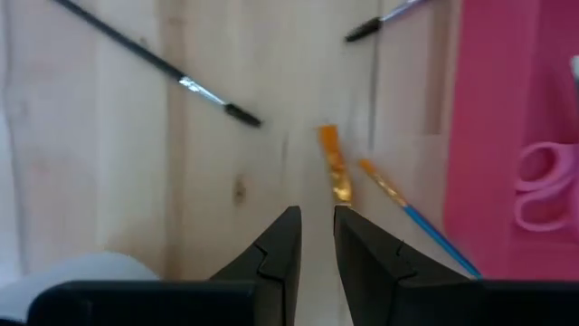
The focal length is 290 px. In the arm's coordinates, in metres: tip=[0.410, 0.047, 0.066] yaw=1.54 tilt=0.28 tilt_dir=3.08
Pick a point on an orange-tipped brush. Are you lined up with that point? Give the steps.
Orange-tipped brush: pixel (335, 167)
Going straight down, the gripper lands at: (307, 187)
Gap right in the picture ≈ 0.017 m
Gap up in the picture ≈ 0.012 m
Picture right, in the arm's axes = (cos(yaw), sin(yaw)) = (cos(1.54), sin(1.54)) = (0.031, 1.000)
Picture up, in the arm's axes = (-sin(yaw), cos(yaw)) = (-1.000, 0.031)
Move = gap right · picture right + gap up · picture up = 0.017 · (0.031, 1.000) + 0.012 · (-1.000, 0.031) = (-0.011, 0.017) m
Target = tip + move = (0.410, 0.047) + (-0.011, 0.017) = (0.399, 0.064) m
Length of the move = √((-0.011)² + 0.017²) = 0.02025 m
Lined up (within 0.02 m)? 0.02025 ≥ 0.02, so no
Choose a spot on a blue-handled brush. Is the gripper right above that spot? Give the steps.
Blue-handled brush: pixel (418, 219)
Going straight down, the gripper lands at: (307, 187)
Gap right in the picture ≈ 0.071 m
Gap up in the picture ≈ -0.022 m
Picture right, in the arm's axes = (cos(yaw), sin(yaw)) = (cos(1.54), sin(1.54)) = (0.031, 1.000)
Picture up, in the arm's axes = (-sin(yaw), cos(yaw)) = (-1.000, 0.031)
Move = gap right · picture right + gap up · picture up = 0.071 · (0.031, 1.000) + (-0.022) · (-1.000, 0.031) = (0.024, 0.070) m
Target = tip + move = (0.410, 0.047) + (0.024, 0.070) = (0.434, 0.117) m
Length of the move = √(0.024² + 0.070²) = 0.074 m
Lined up (within 0.02 m)? 0.074 ≥ 0.02, so no
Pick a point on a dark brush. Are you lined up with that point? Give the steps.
Dark brush: pixel (163, 64)
Going straight down, the gripper lands at: (307, 187)
Gap right in the picture ≈ -0.087 m
Gap up in the picture ≈ 0.075 m
Picture right, in the arm's axes = (cos(yaw), sin(yaw)) = (cos(1.54), sin(1.54)) = (0.031, 1.000)
Picture up, in the arm's axes = (-sin(yaw), cos(yaw)) = (-1.000, 0.031)
Move = gap right · picture right + gap up · picture up = -0.087 · (0.031, 1.000) + 0.075 · (-1.000, 0.031) = (-0.078, -0.085) m
Target = tip + move = (0.410, 0.047) + (-0.078, -0.085) = (0.332, -0.038) m
Length of the move = √((-0.078)² + (-0.085)²) = 0.115 m
Lined up (within 0.02 m)? 0.115 ≥ 0.02, so no
